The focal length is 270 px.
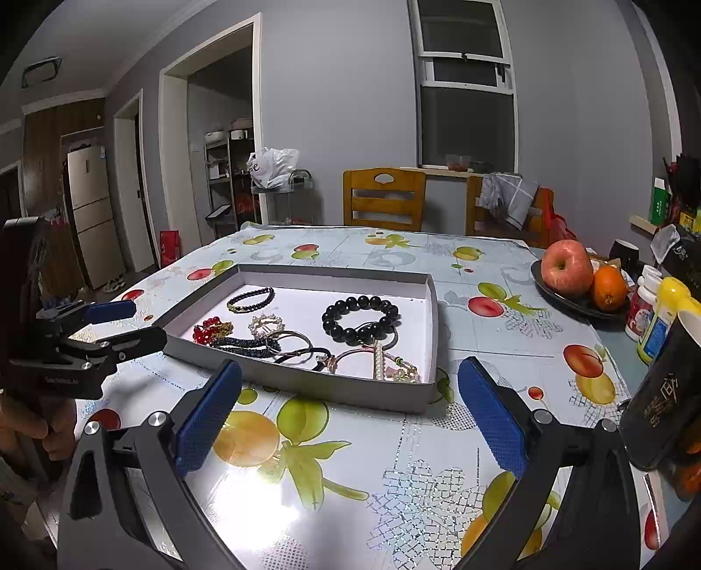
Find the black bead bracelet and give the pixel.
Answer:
(359, 317)

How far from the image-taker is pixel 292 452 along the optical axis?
16.4 centimetres

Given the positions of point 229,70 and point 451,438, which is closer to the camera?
point 451,438

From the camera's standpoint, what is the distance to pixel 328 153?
1336mm

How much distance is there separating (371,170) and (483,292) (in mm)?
1038

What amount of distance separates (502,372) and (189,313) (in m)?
0.370

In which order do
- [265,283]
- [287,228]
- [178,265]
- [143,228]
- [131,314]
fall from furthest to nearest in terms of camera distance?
[143,228]
[287,228]
[178,265]
[265,283]
[131,314]

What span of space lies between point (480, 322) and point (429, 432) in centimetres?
17.6

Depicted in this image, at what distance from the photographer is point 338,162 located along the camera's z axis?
52.79 inches

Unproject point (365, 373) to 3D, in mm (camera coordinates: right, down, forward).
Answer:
(16, 77, 235)

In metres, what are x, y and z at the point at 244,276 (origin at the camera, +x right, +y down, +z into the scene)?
(-0.165, -0.019, 0.409)

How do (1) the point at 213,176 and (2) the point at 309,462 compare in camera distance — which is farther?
(1) the point at 213,176

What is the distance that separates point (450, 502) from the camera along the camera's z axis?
0.394 ft

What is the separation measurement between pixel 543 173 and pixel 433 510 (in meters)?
1.478

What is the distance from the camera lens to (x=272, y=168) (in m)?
1.218

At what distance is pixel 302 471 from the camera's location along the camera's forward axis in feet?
0.491

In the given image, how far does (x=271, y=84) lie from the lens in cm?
122.9

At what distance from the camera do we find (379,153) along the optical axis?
125.3 cm
